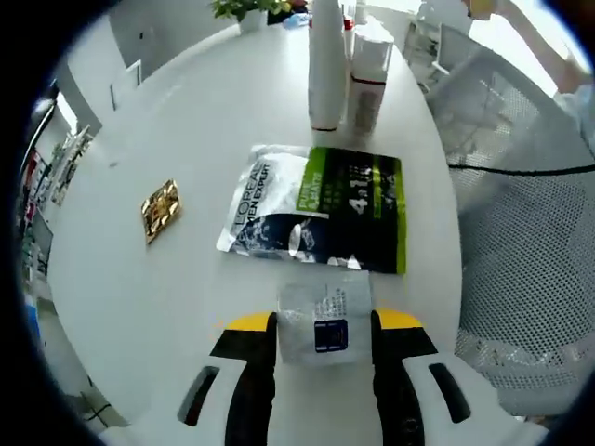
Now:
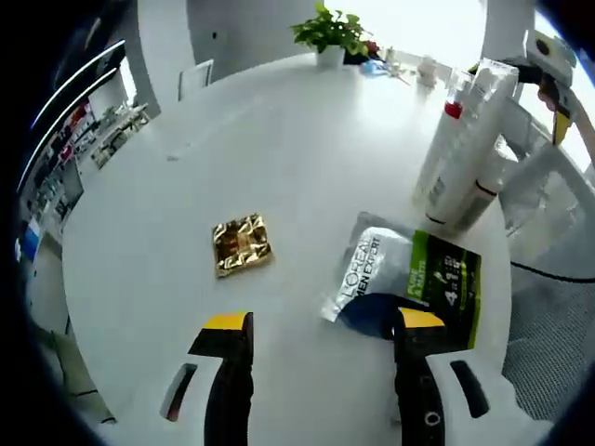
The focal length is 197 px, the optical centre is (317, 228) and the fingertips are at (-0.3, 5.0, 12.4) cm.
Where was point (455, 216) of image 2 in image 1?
[344, 119]
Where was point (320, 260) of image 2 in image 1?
[217, 200]
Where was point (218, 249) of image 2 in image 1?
[146, 220]
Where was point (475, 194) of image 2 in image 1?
[358, 90]
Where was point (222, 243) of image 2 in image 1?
[148, 214]
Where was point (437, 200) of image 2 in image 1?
[312, 108]
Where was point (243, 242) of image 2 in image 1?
[161, 207]
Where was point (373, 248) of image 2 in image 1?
[263, 174]
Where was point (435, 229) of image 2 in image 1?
[332, 141]
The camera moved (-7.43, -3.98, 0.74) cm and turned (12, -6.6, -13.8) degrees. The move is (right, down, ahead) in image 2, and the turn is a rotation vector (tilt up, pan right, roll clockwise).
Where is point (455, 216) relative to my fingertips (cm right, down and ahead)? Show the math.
In image 1: (344, 119)
Lens distortion: too large to triangulate
Depth ~ 15.2 cm
Right of the camera ~ 13.0 cm
Down from the camera ~ -1.2 cm
From the fingertips = (right, down, depth) - fingertips = (13.0, -1.2, 15.2) - (-0.3, 5.0, 12.4) = (13.3, -6.2, 2.8) cm
Would the fingertips close on that exact spot? no
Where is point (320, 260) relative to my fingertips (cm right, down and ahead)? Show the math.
In image 1: (217, 200)
Lens distortion: too large to triangulate
Depth ~ 17.9 cm
Right of the camera = (x - centre x) * depth / focal length = (320 - 317) * 17.9 / 197 = 0.3 cm
Down from the camera = (y - centre y) * depth / focal length = (260 - 228) * 17.9 / 197 = 2.9 cm
From the fingertips = (right, down, depth) - fingertips = (0.3, 2.9, 17.9) - (-0.3, 5.0, 12.4) = (0.6, -2.1, 5.5) cm
Would the fingertips close on that exact spot? no
